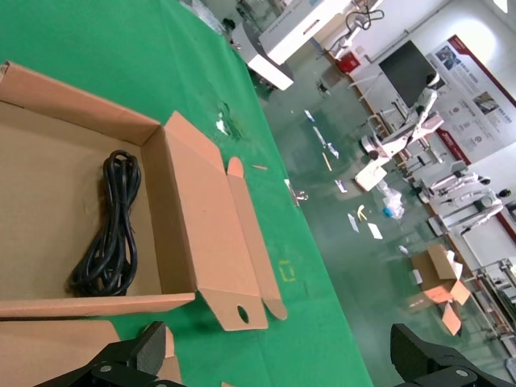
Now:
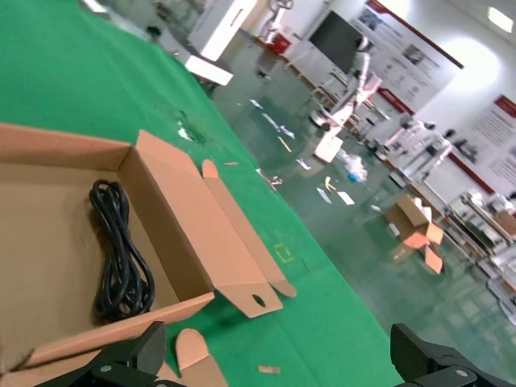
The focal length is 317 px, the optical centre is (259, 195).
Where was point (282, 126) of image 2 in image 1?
[329, 144]
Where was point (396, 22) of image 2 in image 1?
[475, 67]
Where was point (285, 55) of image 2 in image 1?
[351, 74]
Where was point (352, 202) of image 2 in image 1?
[380, 237]
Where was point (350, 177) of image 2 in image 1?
[385, 211]
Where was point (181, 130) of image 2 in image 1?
[220, 122]
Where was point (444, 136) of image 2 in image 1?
[497, 195]
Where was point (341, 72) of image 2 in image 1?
[404, 104]
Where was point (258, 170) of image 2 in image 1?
[286, 181]
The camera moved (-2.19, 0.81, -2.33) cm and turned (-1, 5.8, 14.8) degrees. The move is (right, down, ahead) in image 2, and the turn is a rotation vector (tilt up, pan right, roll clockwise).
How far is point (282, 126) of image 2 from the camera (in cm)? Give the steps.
Same point in image 1: (329, 144)
Lens distortion: small
Without the rotation = (329, 144) rotated by (1, -5.8, -14.8) degrees = (281, 127)
Shift in x = 281 − 282 = -1 px, too small to triangulate
Depth ≈ 435.0 cm
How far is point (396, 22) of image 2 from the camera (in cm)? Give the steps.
Same point in image 1: (475, 67)
Lens distortion: small
Without the rotation = (475, 67) rotated by (1, -5.8, -14.8) degrees = (395, 23)
Shift in x = 395 − 396 = -1 px, too small to triangulate
Depth ≈ 692.7 cm
